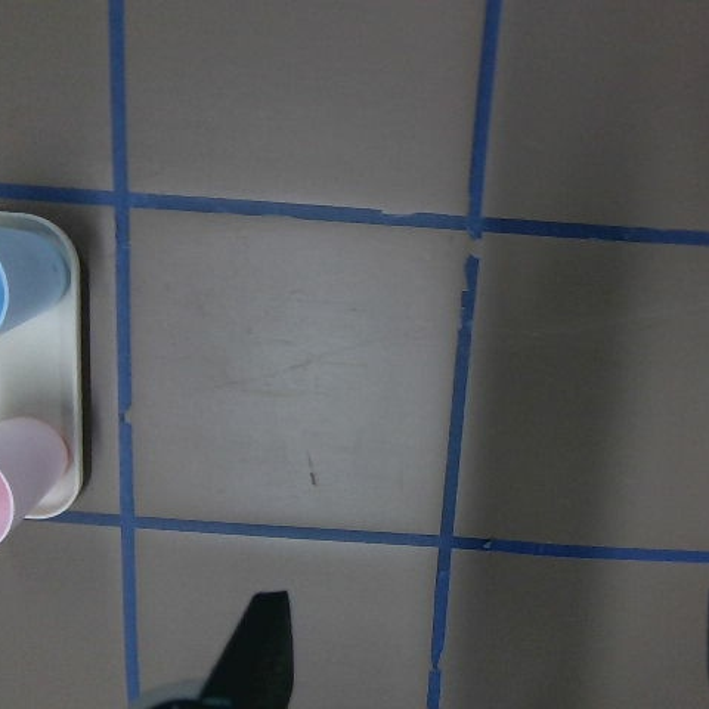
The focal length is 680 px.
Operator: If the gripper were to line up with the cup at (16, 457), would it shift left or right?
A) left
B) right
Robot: A
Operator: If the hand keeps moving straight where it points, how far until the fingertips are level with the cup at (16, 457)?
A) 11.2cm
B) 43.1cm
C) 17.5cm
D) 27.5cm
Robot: D
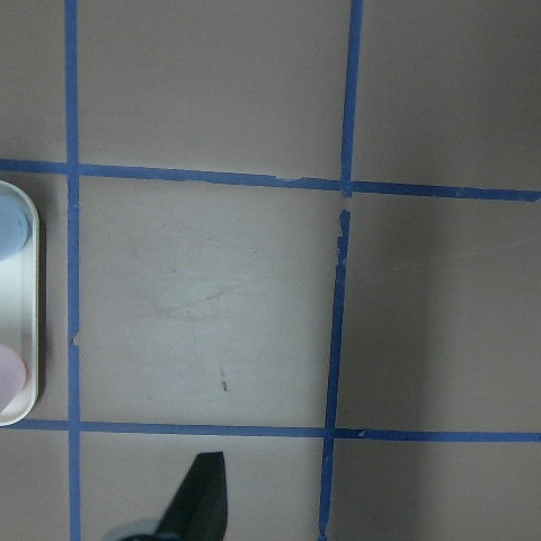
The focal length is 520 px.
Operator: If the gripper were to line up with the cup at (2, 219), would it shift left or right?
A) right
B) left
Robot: B
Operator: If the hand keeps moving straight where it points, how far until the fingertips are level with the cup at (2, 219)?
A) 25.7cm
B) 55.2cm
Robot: A
